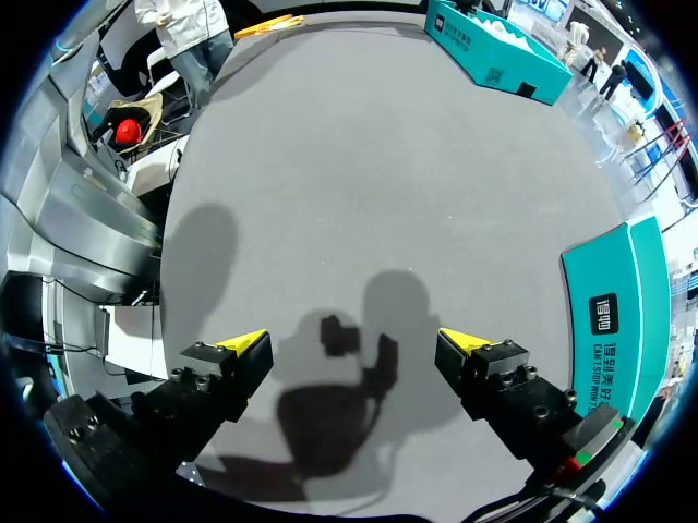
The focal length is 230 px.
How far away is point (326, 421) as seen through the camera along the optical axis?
0.689ft

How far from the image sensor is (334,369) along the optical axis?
22.8cm

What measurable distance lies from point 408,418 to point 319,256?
0.720 feet

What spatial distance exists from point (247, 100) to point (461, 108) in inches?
16.35

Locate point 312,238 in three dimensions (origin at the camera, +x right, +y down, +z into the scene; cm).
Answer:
(-4.6, -1.6, 27.0)

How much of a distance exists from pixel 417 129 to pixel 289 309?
12.52 inches

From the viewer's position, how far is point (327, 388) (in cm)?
22.2

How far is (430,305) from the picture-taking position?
9.66 inches

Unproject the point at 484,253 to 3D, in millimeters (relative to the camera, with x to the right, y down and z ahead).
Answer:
(169, 2, 260)

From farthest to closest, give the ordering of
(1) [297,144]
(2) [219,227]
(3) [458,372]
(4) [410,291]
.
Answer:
(1) [297,144] > (2) [219,227] > (4) [410,291] > (3) [458,372]

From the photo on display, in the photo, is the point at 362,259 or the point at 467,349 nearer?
the point at 467,349

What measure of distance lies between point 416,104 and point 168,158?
838mm

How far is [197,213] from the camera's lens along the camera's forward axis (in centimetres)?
28.6

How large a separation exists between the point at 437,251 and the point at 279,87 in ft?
1.376

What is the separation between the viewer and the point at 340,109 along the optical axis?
0.332 m

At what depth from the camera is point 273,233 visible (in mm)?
273

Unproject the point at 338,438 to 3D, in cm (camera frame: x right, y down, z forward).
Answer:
(-1.5, 21.7, 20.3)

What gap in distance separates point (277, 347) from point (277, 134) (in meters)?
0.306

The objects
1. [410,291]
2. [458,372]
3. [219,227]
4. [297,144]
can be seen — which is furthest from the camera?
[297,144]

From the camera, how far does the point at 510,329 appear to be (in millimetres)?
231

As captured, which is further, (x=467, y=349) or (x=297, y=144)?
(x=297, y=144)

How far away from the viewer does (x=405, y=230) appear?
270 millimetres
